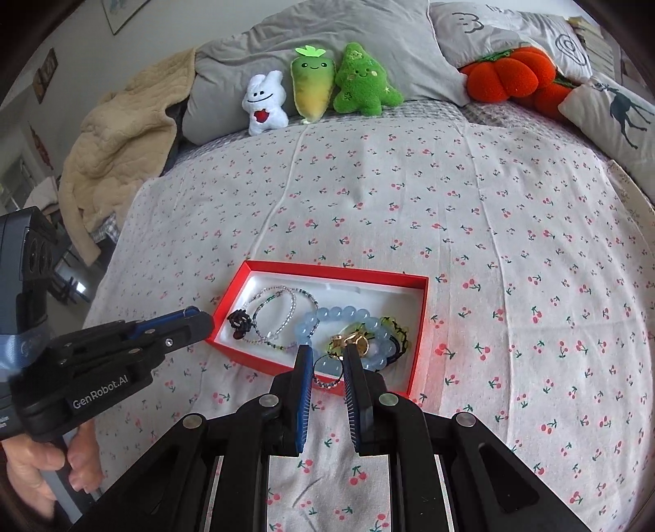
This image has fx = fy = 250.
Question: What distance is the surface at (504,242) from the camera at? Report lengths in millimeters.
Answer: 240 millimeters

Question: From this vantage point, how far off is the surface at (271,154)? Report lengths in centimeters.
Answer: 41.8 centimeters

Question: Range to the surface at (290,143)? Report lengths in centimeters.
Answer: 41.5 centimeters

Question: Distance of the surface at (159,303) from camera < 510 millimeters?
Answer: yes

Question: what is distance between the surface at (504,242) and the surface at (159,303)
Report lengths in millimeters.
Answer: 469 millimeters

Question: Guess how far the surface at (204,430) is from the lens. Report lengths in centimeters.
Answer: 6.3 centimeters

